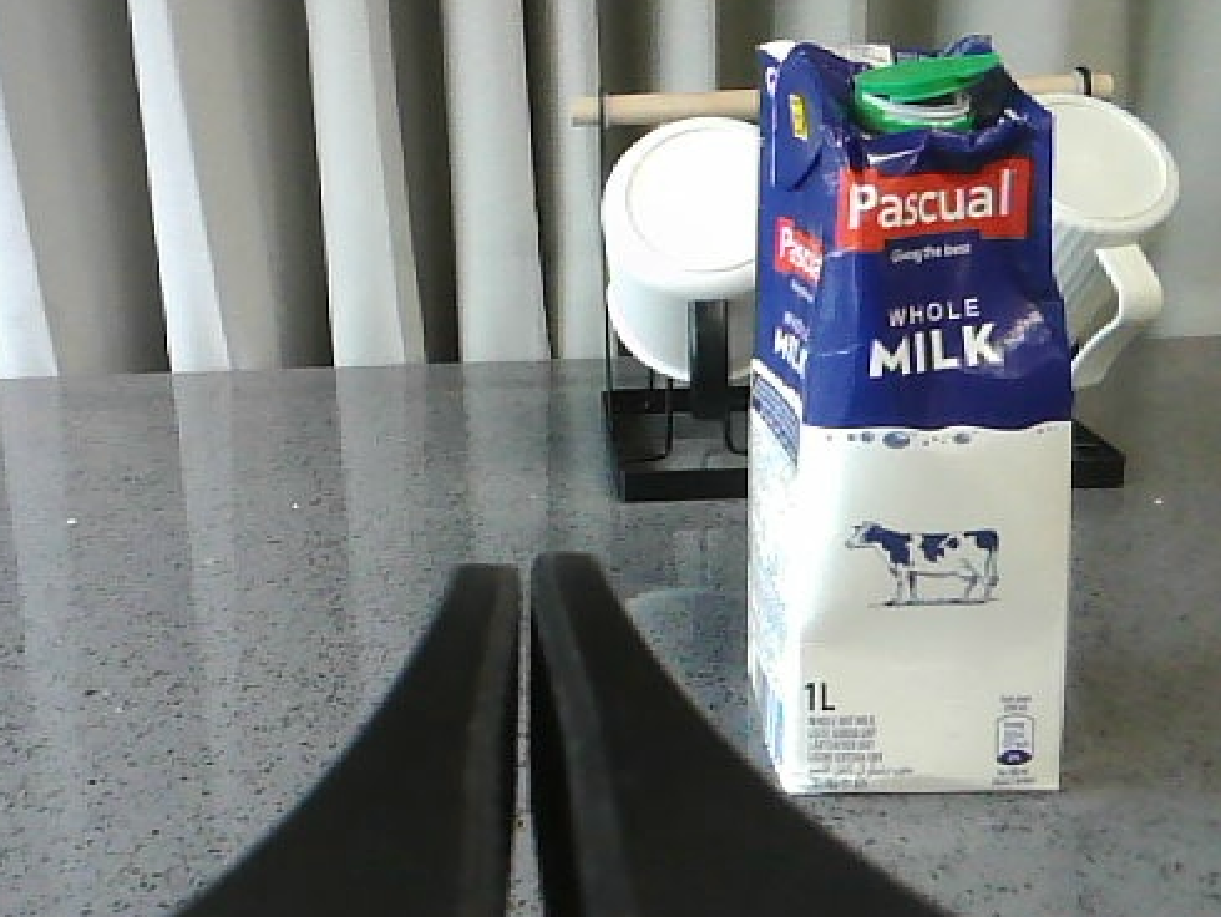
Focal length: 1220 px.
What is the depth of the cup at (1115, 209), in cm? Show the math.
Real size ≈ 10.1 cm
Endpoints: (1106, 104), (1127, 342)
Size in the image = √((1127 - 1106)² + (342 - 104)²) = 239 px
Depth = focal length × real size / size in the image = 1220 × 10.1 / 239 = 51.6 cm
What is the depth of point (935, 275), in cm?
30.0
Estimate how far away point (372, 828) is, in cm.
7.1
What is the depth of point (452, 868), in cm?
6.7
